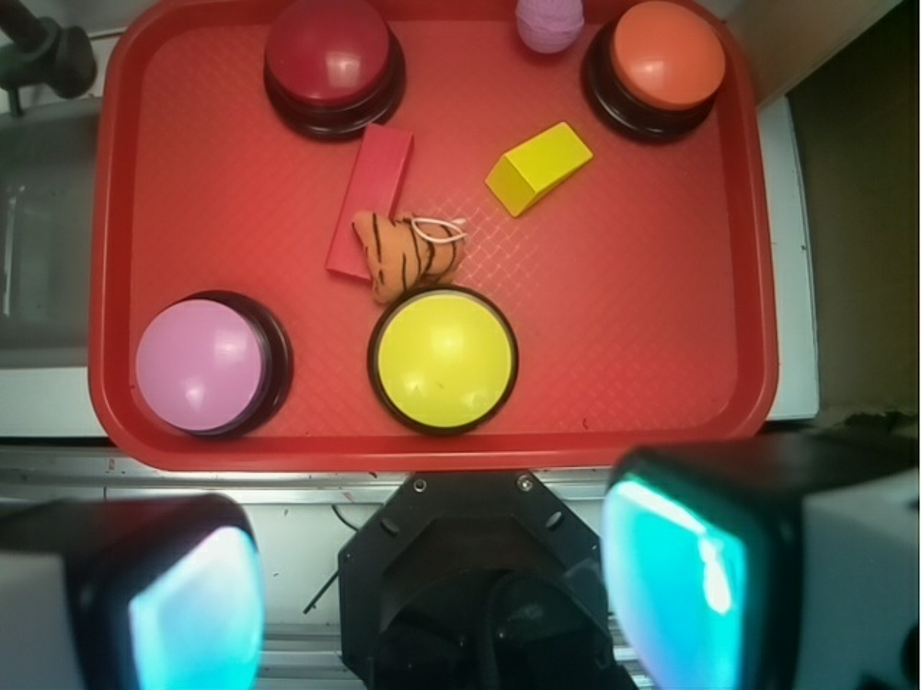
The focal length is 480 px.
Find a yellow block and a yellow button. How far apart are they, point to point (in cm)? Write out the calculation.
Yellow block: pixel (538, 167), depth ~ 27.1 cm
Yellow button: pixel (442, 358), depth ~ 25.1 cm
Offset across the image ~ 12.3 cm
Depth offset = 27.1 - 25.1 = 2.0 cm
Total distance = sqrt(offset across the image**2 + depth offset**2) = sqrt(12.3**2 + 2.0**2) = 12.5 cm
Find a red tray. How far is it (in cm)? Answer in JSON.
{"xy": [130, 214], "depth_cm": 28.7}
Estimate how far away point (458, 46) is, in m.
0.298
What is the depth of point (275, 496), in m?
0.283
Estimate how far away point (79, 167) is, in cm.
29.2
